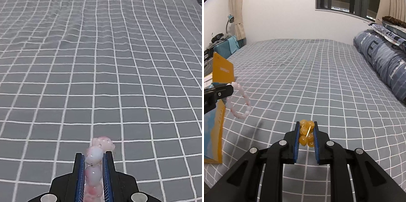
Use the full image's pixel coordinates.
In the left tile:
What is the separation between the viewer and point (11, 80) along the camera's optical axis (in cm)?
41.4

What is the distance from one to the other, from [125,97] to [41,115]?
0.162 m

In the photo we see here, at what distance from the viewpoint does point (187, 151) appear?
30.8cm

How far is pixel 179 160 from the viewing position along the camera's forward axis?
0.969 ft

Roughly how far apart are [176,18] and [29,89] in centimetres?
65.2

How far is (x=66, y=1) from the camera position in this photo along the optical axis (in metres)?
0.775

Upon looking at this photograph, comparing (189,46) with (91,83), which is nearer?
(91,83)

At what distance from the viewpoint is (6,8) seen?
2.375 ft

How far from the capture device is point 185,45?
1.982 feet

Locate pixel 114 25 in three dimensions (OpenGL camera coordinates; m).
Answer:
(0.047, 0.251, -0.657)

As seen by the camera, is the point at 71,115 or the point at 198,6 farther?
the point at 198,6

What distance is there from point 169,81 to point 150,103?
0.341 feet

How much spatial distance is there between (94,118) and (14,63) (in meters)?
0.258

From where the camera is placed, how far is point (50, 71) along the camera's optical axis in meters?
0.446

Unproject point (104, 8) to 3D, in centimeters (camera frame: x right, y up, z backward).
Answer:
(1.7, 36.3, -75.2)

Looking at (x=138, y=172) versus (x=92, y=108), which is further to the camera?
(x=92, y=108)

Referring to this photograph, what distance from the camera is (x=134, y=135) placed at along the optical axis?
0.327 meters
